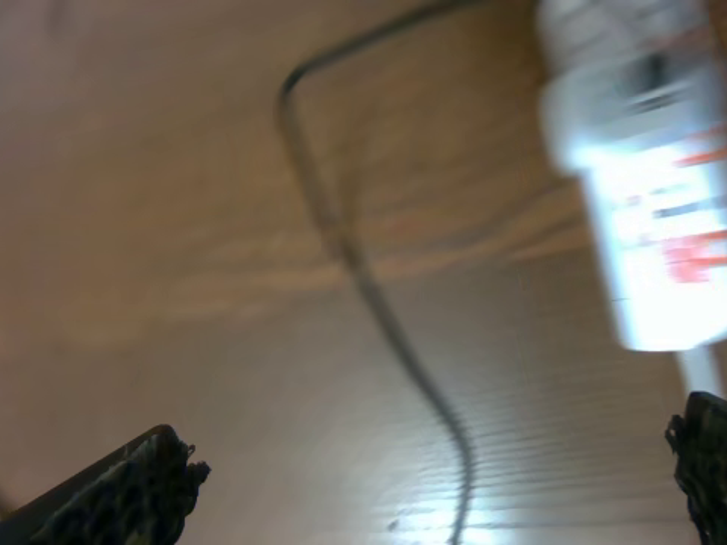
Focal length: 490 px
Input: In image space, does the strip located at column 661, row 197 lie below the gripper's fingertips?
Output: no
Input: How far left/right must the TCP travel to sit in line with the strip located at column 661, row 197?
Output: right: 12.8 cm
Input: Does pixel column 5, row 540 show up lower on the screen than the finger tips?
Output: yes
